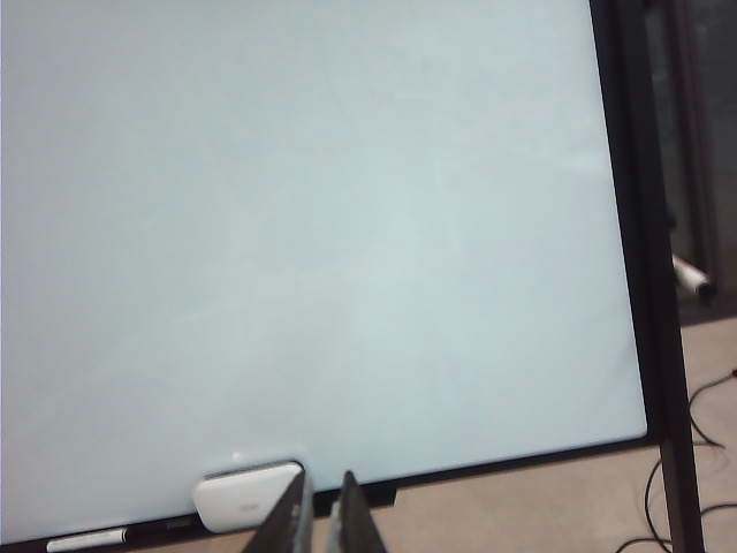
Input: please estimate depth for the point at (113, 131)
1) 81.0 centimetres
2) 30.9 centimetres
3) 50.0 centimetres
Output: 3
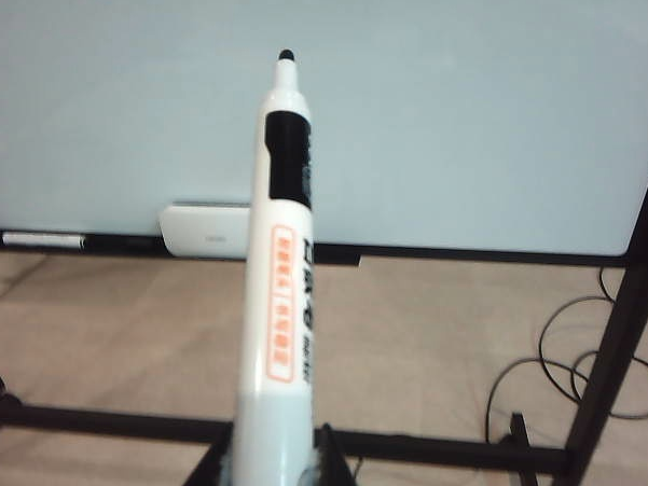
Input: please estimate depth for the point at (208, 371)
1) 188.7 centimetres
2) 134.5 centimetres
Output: 2
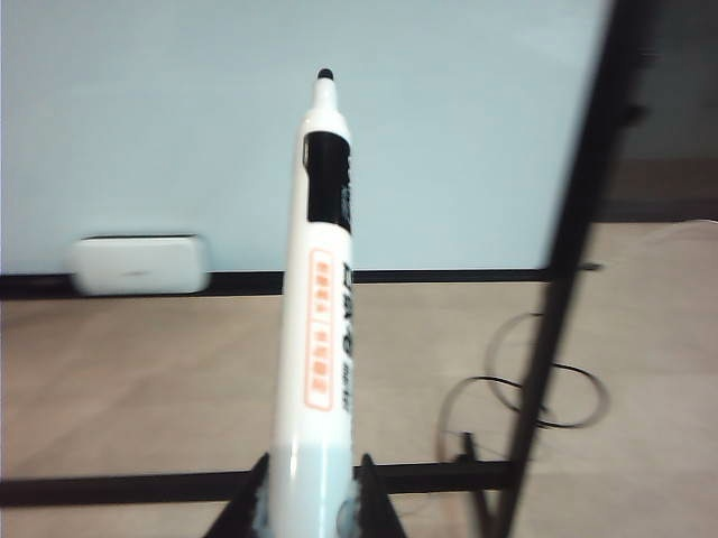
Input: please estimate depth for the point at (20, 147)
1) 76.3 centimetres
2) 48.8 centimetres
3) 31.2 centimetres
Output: 2
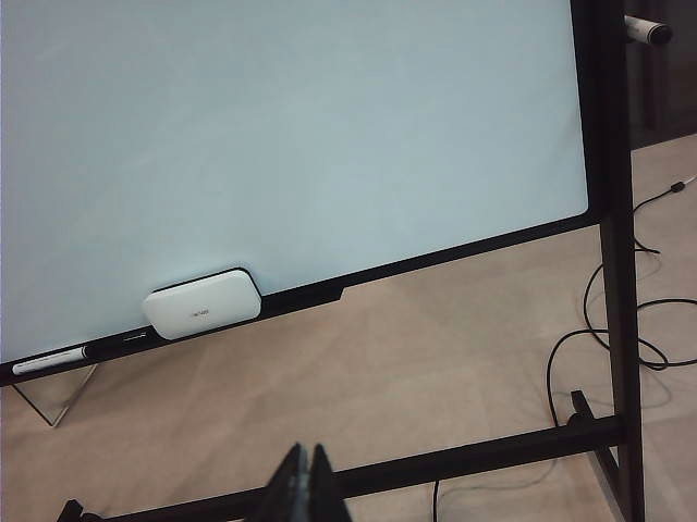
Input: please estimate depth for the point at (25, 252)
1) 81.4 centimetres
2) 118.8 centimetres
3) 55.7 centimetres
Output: 3
